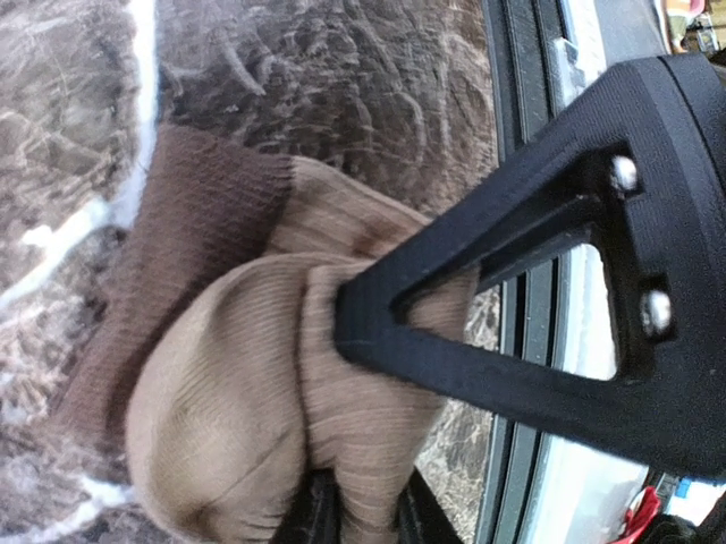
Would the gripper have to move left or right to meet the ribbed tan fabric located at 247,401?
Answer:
Left.
